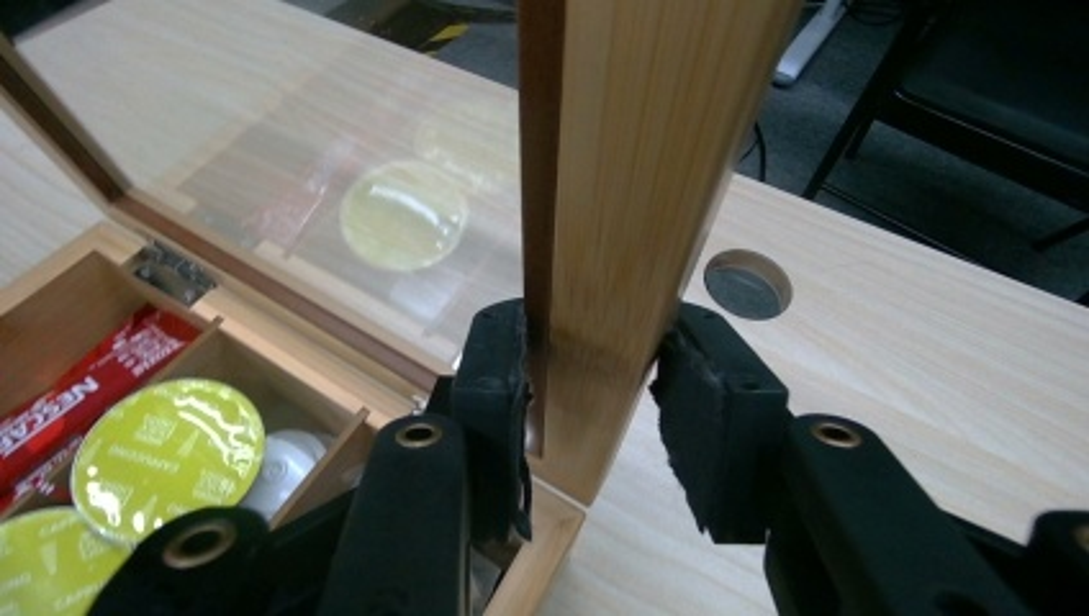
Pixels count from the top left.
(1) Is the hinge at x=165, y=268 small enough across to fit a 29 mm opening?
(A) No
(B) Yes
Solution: B
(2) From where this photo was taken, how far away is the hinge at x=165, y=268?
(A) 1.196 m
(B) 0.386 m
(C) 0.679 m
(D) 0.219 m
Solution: D
